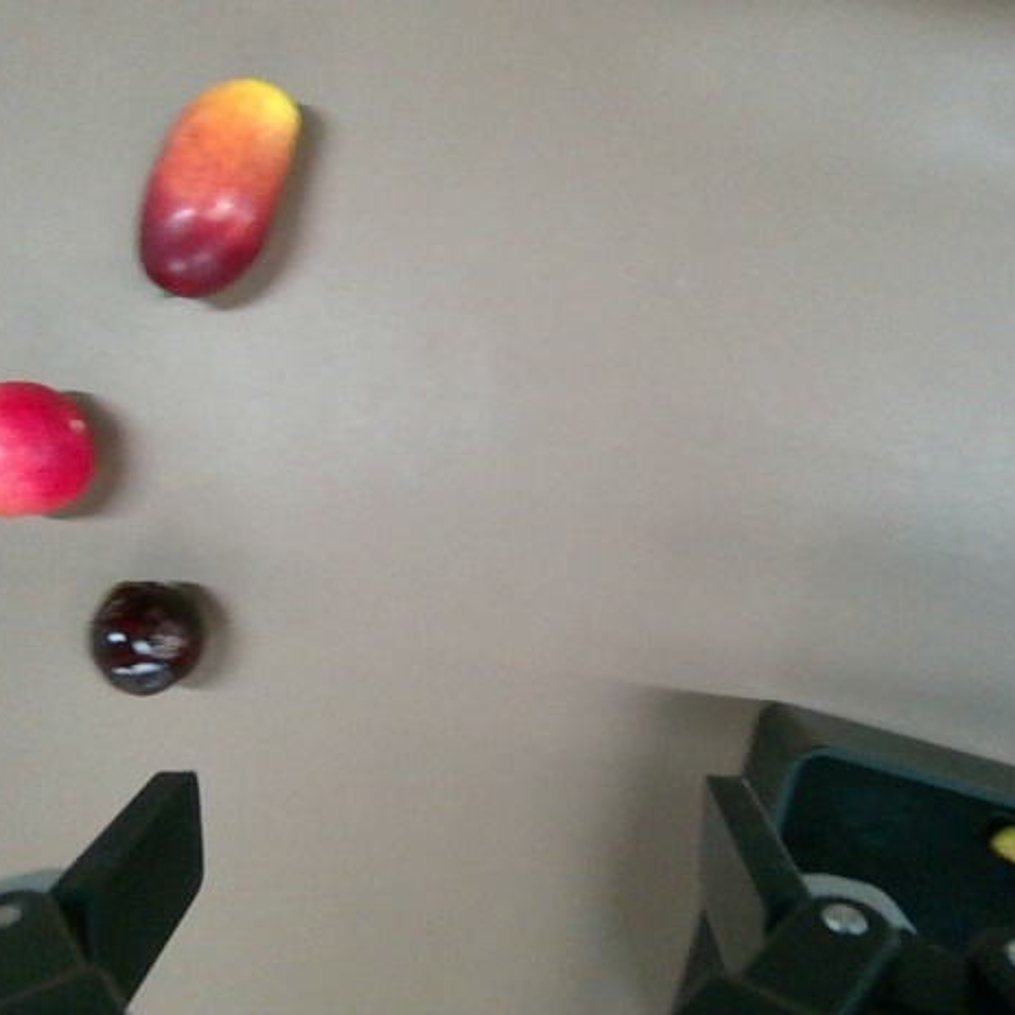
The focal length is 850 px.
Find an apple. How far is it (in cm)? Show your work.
Position in the image: (7, 447)
Endpoints: (8, 381), (8, 517)
Apparent size = 517 - 381 = 136 px
Physical size ≈ 7.3 cm
Depth = focal length × physical size / apparent size = 850 × 7.3 / 136 = 45.6 cm
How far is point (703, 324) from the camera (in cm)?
45.7
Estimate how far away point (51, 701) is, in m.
0.511
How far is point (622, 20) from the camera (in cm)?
45.4
